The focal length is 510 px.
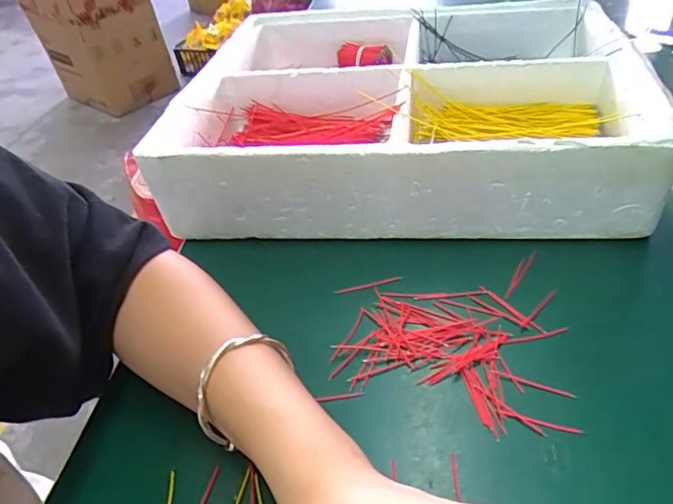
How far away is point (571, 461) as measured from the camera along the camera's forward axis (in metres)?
0.24

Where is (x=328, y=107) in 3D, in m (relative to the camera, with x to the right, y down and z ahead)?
(-0.006, -0.133, 0.487)

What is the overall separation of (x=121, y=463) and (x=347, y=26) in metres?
0.49

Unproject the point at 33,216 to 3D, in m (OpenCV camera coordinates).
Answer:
(-0.145, -0.016, 0.264)

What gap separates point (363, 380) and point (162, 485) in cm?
12.1

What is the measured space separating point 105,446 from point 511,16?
0.55m

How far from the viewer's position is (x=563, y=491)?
229mm

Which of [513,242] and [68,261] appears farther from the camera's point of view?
[513,242]

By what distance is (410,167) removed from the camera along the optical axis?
34.5 centimetres

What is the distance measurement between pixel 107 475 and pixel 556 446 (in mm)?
242

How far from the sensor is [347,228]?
0.40 m

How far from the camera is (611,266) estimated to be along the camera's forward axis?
340 millimetres

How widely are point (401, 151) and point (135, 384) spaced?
220 millimetres

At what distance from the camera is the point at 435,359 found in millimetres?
302

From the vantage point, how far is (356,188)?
14.44 inches

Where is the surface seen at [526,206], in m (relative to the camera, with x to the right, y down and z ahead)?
(0.133, -0.032, 0.348)

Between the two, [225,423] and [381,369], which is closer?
[225,423]

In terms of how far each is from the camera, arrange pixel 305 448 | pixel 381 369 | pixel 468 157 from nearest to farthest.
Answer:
pixel 305 448 → pixel 381 369 → pixel 468 157

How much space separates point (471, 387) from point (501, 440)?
0.04 metres

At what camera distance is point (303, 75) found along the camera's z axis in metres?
0.49

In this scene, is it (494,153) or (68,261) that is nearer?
(68,261)

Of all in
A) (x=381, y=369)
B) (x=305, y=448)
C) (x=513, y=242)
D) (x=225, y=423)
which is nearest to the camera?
(x=305, y=448)

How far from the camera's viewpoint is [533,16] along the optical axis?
1.807 feet
